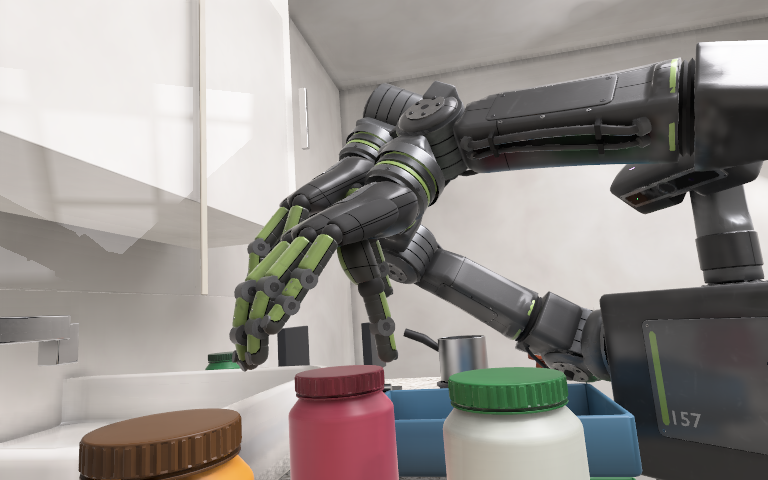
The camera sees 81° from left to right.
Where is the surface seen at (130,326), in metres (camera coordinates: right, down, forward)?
(-0.566, 0.193, 1.009)

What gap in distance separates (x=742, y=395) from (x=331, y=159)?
92.32 inches

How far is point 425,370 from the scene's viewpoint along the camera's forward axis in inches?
102.30

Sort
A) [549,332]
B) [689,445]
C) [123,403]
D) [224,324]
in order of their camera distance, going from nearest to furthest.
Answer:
[689,445] < [549,332] < [123,403] < [224,324]

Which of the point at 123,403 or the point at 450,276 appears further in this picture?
the point at 123,403

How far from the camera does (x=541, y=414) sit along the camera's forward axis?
0.289 m

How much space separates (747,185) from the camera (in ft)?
7.826

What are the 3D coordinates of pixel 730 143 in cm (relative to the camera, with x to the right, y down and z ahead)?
(22.7, -6.3, 29.7)

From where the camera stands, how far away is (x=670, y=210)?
2.446m

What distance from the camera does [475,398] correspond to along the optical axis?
0.297 m

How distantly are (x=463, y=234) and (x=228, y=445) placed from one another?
2.494 m

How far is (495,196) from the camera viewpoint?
2653 millimetres

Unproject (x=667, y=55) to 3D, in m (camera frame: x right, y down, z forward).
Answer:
(1.605, -1.045, 2.561)

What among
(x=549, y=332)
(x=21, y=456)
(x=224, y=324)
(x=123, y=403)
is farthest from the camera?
(x=224, y=324)

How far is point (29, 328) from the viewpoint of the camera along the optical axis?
1.678 feet

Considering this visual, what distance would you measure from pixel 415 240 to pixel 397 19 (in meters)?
1.904

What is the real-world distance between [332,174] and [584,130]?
22.1 centimetres

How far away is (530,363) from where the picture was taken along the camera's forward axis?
248.6 cm

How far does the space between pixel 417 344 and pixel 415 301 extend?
0.248 meters

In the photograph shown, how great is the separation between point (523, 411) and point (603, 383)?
245.9 centimetres

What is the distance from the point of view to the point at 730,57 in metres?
0.288

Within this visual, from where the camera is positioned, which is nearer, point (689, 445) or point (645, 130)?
point (645, 130)

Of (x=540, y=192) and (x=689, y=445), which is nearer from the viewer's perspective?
(x=689, y=445)
